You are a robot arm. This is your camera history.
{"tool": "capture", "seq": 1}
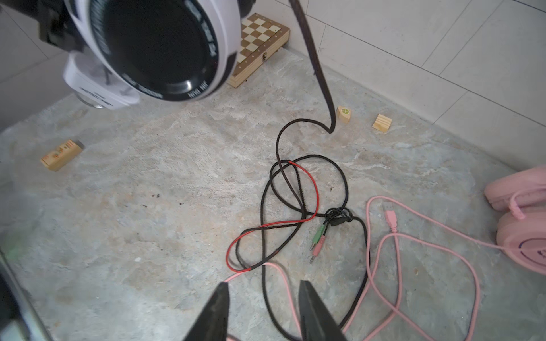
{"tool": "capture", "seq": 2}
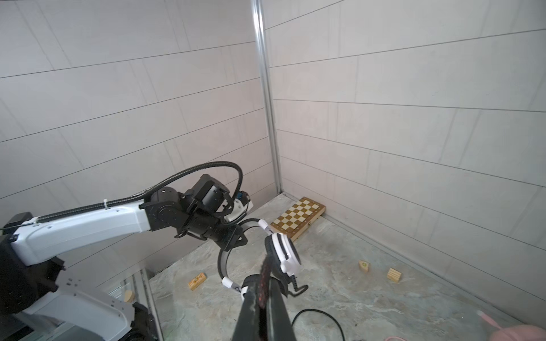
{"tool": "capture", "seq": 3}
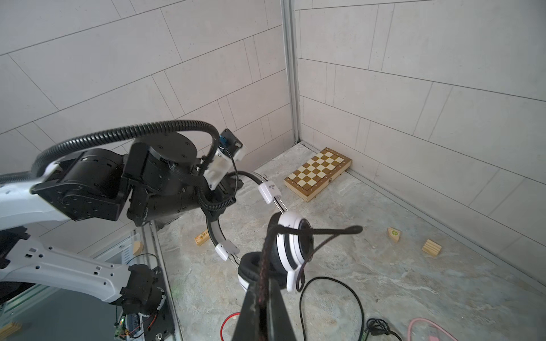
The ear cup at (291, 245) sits 298 mm from the camera.
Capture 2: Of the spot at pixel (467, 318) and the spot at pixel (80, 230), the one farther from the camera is the spot at pixel (467, 318).
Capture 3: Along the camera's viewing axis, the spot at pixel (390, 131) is 560 mm out.
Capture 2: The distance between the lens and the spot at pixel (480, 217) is 468 mm.
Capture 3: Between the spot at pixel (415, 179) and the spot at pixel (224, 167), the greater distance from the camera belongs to the spot at pixel (415, 179).
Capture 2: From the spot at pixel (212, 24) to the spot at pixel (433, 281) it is 1064 mm.
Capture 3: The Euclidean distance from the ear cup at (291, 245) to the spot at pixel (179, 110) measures 562 mm.
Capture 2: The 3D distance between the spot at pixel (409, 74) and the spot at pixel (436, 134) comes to 152 mm.
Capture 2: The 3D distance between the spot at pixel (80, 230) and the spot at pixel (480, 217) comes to 849 mm.
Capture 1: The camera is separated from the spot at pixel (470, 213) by 350 mm.
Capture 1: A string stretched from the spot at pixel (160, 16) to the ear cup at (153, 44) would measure 15 mm.
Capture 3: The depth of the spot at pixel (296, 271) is 306 mm.
